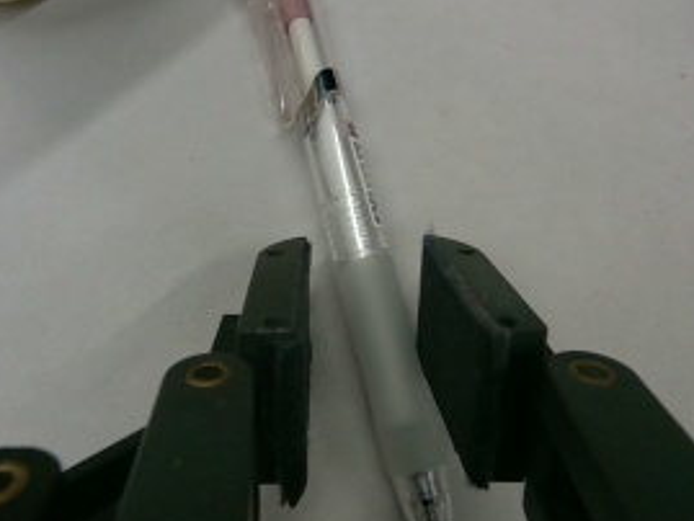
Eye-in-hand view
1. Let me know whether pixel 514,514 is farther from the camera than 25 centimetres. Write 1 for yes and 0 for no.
0
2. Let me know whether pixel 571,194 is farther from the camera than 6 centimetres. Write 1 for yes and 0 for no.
1
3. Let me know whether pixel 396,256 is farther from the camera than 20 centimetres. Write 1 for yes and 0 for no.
0
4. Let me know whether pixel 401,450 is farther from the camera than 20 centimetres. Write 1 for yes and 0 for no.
0
